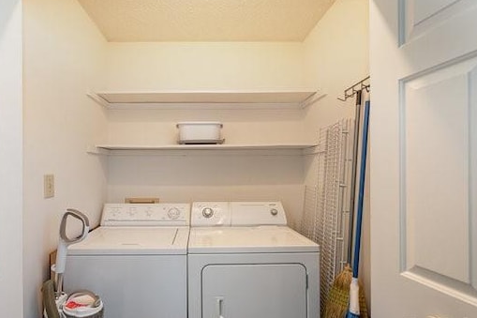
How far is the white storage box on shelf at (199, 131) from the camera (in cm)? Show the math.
Endpoints: (177, 133), (222, 133)
True size ≈ 34.7 cm
Apparent size = 222 - 177 = 45 px
Focal length ≈ 290 px
Distance from the camera = focal length · true size / apparent size = 290 · 34.7 / 45 = 223.6 cm
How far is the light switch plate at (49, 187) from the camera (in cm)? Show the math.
Endpoints: (49, 174), (49, 198)
True size ≈ 13.4 cm
Apparent size = 198 - 174 = 24 px
Distance from the camera = focal length · true size / apparent size = 290 · 13.4 / 24 = 161.9 cm
